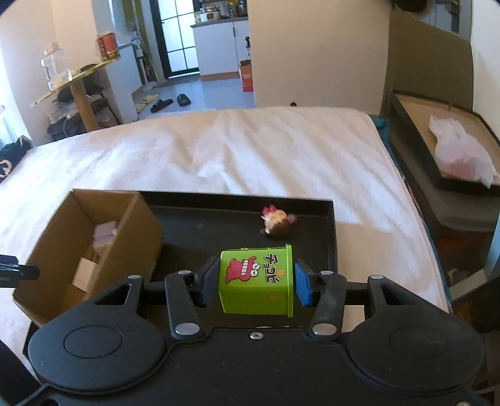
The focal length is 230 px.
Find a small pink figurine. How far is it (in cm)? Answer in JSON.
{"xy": [278, 223], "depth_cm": 30.4}
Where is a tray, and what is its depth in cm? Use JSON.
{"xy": [414, 107], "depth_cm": 51.0}
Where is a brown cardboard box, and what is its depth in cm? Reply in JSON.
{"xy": [72, 215], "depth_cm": 28.4}
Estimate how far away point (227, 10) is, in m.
2.04
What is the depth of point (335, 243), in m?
0.27
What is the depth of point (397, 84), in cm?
116.8
